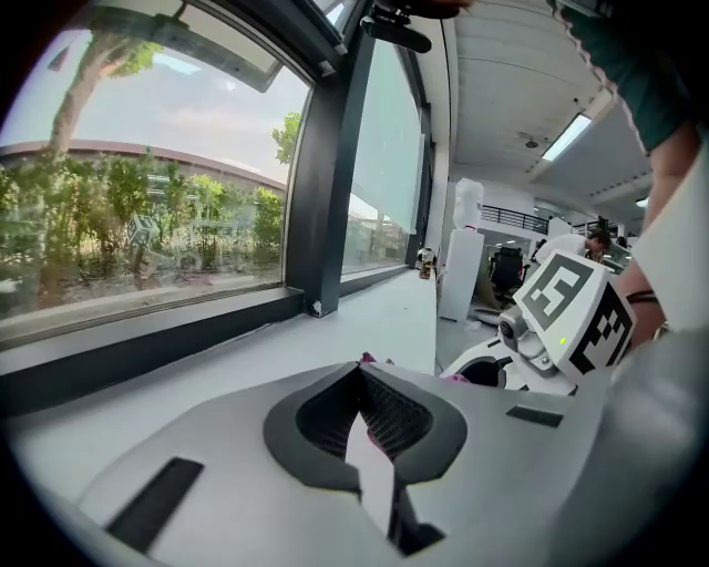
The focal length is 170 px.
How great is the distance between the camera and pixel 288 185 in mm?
344

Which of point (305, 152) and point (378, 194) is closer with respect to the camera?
point (305, 152)

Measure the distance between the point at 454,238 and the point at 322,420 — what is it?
5.243 ft

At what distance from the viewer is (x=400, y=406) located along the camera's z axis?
2.48 inches

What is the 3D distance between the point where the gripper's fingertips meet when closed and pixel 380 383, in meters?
0.034

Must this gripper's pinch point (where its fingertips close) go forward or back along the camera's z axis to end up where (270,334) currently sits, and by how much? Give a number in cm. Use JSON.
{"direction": "forward", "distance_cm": 15.2}

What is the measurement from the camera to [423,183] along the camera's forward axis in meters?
1.681

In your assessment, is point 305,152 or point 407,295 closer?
point 305,152

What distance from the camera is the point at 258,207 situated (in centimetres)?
30.6

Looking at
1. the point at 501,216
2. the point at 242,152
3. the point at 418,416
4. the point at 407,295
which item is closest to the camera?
the point at 418,416

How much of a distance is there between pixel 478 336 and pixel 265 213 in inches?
65.01

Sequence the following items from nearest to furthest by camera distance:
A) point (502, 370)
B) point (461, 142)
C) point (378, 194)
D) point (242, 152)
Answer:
point (502, 370) < point (242, 152) < point (378, 194) < point (461, 142)

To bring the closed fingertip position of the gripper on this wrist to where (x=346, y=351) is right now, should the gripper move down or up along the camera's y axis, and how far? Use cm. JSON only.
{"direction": "down", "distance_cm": 5.9}

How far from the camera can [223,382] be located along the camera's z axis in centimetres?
14.7

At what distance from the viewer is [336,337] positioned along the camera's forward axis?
0.298 meters

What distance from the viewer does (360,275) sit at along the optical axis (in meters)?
0.682

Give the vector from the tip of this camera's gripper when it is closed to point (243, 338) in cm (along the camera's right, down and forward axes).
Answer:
(-19.0, 3.7, 12.3)

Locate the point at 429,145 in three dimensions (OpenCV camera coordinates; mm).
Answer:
(899, -1694, 1639)

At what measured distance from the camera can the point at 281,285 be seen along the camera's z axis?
383mm

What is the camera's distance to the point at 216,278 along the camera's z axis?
26.0cm

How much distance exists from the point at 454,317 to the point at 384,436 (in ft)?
5.430

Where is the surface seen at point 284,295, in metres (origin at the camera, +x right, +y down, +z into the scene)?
(-0.146, 0.026, 0.323)

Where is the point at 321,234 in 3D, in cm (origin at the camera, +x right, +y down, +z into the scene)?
(-6.9, -9.5, 32.2)

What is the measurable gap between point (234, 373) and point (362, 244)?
70.0 cm

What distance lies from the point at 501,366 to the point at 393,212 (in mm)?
1142

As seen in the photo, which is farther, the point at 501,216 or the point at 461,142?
the point at 501,216

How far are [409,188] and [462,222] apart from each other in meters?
0.570
